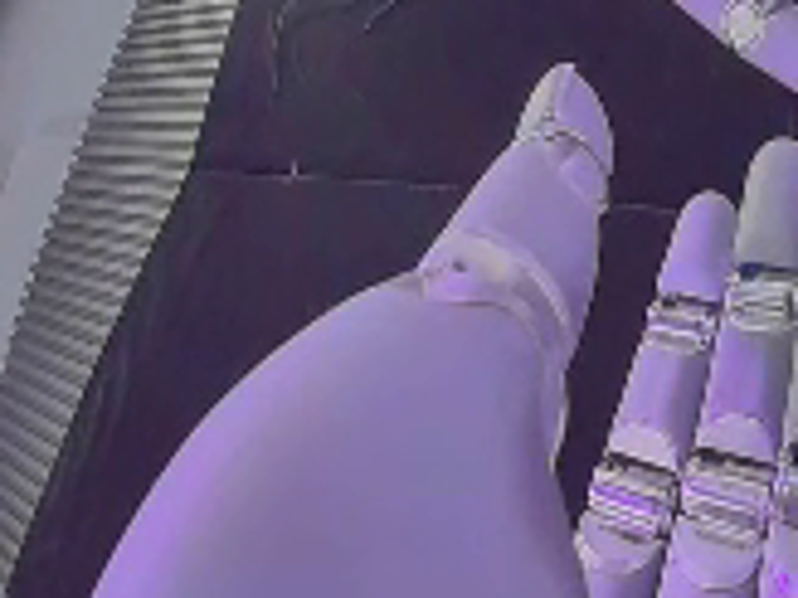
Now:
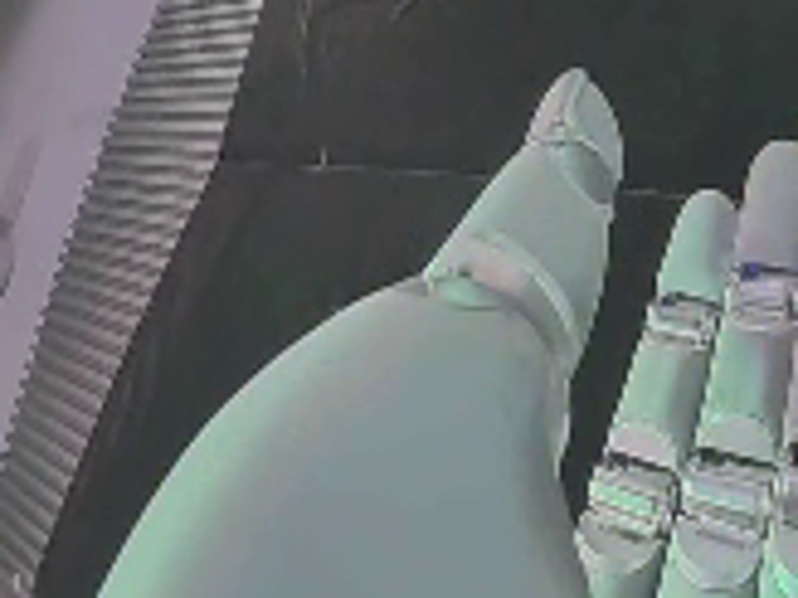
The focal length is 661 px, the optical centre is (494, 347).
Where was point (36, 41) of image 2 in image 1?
[10, 49]
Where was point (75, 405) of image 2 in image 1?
[46, 415]
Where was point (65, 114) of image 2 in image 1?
[39, 122]
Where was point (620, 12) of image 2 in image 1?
[587, 26]
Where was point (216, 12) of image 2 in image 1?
[188, 21]
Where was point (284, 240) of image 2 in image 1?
[254, 252]
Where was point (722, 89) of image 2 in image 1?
[687, 103]
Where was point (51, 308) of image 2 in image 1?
[23, 318]
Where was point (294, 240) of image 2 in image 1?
[264, 252]
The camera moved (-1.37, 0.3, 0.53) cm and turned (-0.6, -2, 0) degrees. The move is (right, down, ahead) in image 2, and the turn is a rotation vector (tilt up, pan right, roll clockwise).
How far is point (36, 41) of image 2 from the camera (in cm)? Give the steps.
In image 1: (10, 49)
Lens distortion: too large to triangulate
Estimated depth ≈ 169.6 cm
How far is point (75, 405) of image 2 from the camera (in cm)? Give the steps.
In image 1: (46, 415)
Lens distortion: too large to triangulate
Estimated depth ≈ 135.5 cm
